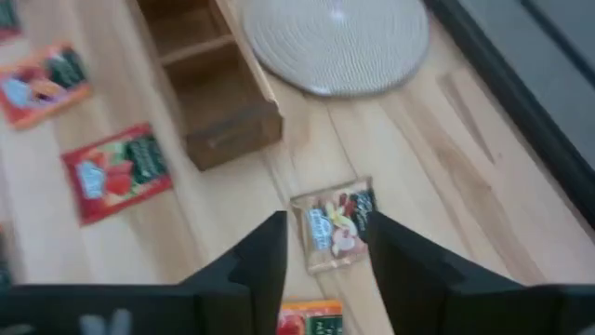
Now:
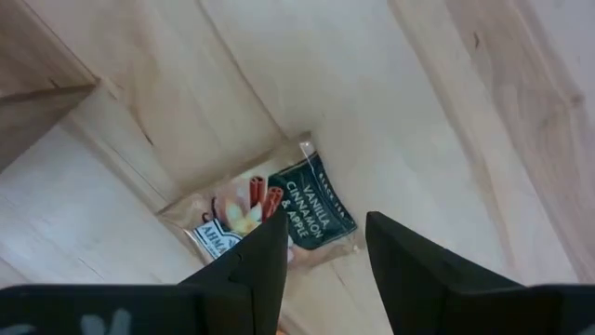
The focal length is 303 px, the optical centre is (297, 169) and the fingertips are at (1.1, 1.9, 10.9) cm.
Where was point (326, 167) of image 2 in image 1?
[377, 197]
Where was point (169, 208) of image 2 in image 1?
[296, 199]
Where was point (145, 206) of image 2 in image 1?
[279, 199]
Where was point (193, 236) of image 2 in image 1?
[306, 214]
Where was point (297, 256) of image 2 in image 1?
[360, 245]
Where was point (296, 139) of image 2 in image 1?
[364, 179]
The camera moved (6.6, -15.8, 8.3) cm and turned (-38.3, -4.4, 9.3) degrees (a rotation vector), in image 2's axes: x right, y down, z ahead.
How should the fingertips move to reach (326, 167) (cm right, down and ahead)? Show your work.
Same point in image 1: (377, 197)
Lens distortion: small
Without the rotation = (377, 197) rotated by (38.3, 4.4, -9.3) degrees = (408, -50)
Disparity in y = -50 - 167 = -217 px
Pixels from centre = -50 - 169 = -219 px
Depth = (focal length * move down - pixels from centre * move ahead) / disparity = (303 * (-15.8) - (-219) * 8.3) / (-217) = (-4787.4 - (-1817.7)) / (-217) = -2969.7 / (-217) = 13.7 cm
Right of the camera = (x - centre x) * depth / focal length = (326 - 297) * 13.7 / 303 = 1.3 cm
Down from the camera = (y - centre y) * depth / focal length = (167 - 169) * 13.7 / 303 = -0.1 cm
Offset = (right, down, depth) - fingertips = (1.3, -0.1, 13.7) - (1.1, 1.9, 10.9) = (0.2, -2.0, 2.8) cm
Would closing now pinch that exact spot? no
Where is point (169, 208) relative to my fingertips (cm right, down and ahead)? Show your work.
Same point in image 1: (296, 199)
Lens distortion: small
Without the rotation = (296, 199) rotated by (38.3, 4.4, -9.3) degrees = (309, -27)
Disparity in y = -27 - 208 = -235 px
Pixels from centre = -27 - 169 = -196 px
Depth = (focal length * move down - pixels from centre * move ahead) / disparity = (303 * (-15.8) - (-196) * 8.3) / (-235) = (-4787.4 - (-1626.8)) / (-235) = -3160.6 / (-235) = 13.4 cm
Right of the camera = (x - centre x) * depth / focal length = (169 - 297) * 13.4 / 303 = -5.7 cm
Down from the camera = (y - centre y) * depth / focal length = (208 - 169) * 13.4 / 303 = 1.7 cm
Offset = (right, down, depth) - fingertips = (-5.7, 1.7, 13.4) - (1.1, 1.9, 10.9) = (-6.8, -0.2, 2.5) cm
Would closing now pinch that exact spot? no
